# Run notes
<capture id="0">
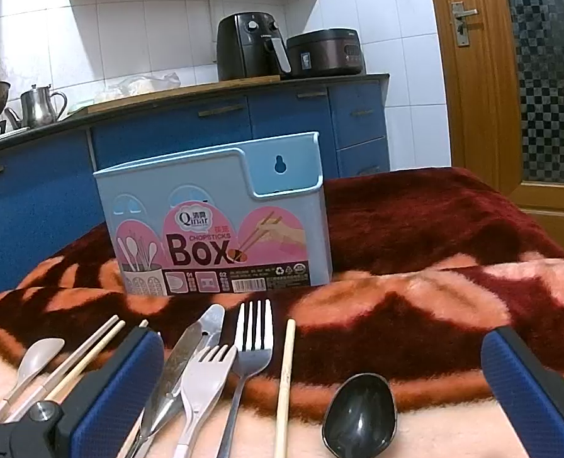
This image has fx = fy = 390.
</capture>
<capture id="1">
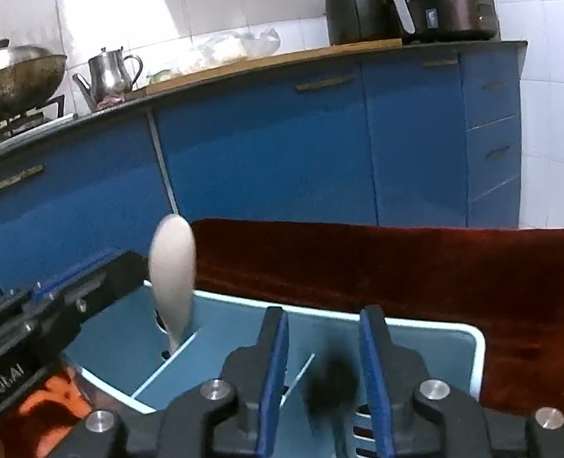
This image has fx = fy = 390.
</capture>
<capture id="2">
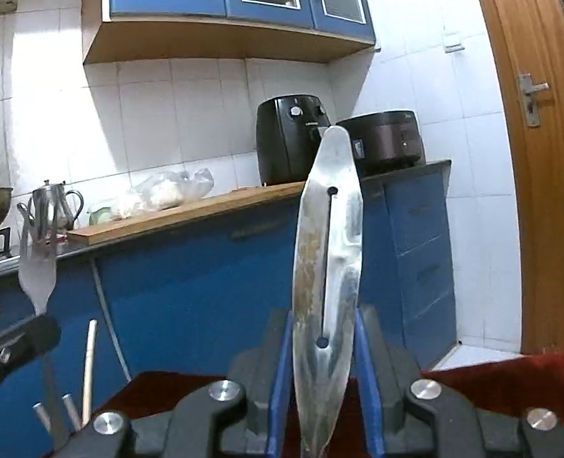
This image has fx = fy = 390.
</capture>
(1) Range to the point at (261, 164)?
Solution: 49.8 inches
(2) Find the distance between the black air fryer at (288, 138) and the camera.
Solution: 45.6 inches
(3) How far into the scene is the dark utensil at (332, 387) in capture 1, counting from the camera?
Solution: 6.0 inches
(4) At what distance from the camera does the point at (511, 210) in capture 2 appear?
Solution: 47.2 inches
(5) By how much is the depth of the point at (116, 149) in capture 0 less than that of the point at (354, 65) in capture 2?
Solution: 30.4 inches
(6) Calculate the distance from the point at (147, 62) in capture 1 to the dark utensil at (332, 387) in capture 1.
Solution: 44.1 inches
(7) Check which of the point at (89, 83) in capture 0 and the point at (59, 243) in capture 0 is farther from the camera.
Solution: the point at (89, 83) in capture 0
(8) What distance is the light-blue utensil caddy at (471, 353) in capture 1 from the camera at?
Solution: 4.3 inches
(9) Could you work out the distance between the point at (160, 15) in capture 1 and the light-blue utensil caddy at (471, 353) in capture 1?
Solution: 47.3 inches
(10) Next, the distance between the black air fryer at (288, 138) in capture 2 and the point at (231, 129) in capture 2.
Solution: 12.6 inches
